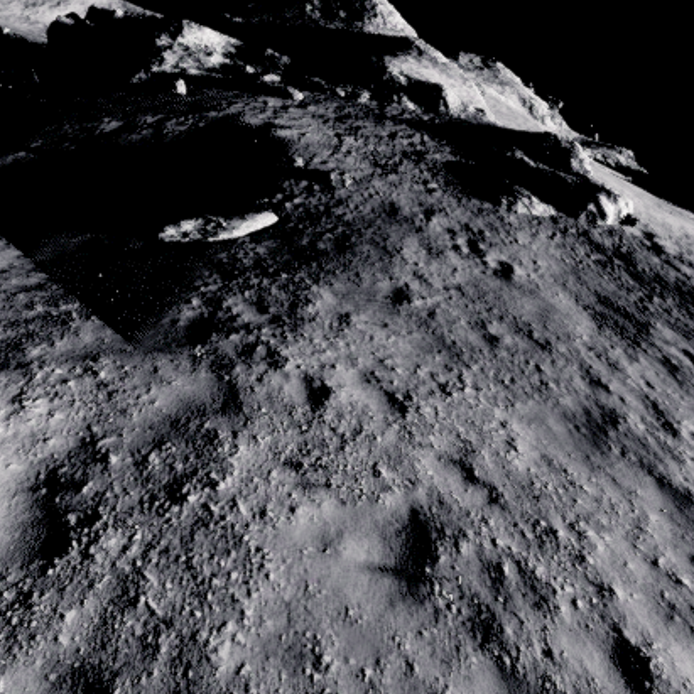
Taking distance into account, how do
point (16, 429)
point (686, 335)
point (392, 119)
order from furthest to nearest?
point (392, 119) > point (686, 335) > point (16, 429)

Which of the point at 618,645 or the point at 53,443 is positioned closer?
the point at 618,645

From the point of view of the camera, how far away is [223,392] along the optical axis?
6.38m

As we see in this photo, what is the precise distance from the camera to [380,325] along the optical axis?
9228 mm

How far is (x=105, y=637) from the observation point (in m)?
3.82

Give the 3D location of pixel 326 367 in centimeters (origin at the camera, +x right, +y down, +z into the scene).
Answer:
(-28, 25, 751)

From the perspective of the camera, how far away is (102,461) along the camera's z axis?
16.7 feet

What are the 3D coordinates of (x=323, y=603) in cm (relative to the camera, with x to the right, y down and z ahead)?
(-18, 199, 436)

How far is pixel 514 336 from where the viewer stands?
10.1m

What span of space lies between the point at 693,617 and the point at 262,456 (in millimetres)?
4401

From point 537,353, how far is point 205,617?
7370 millimetres

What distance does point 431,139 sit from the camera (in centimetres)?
2439

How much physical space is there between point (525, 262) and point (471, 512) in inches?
395

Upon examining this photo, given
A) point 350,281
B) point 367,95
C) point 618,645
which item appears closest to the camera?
point 618,645

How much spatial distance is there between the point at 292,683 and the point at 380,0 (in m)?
51.6

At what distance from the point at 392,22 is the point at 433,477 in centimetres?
4738

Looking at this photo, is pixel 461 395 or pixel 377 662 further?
pixel 461 395

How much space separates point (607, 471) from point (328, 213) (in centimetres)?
931

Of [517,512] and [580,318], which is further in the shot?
[580,318]

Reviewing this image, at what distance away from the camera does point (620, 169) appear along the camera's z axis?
160 feet

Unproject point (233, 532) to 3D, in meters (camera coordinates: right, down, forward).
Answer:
(-0.97, 1.57, 4.74)

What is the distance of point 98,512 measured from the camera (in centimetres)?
463

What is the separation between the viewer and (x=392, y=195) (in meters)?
16.2
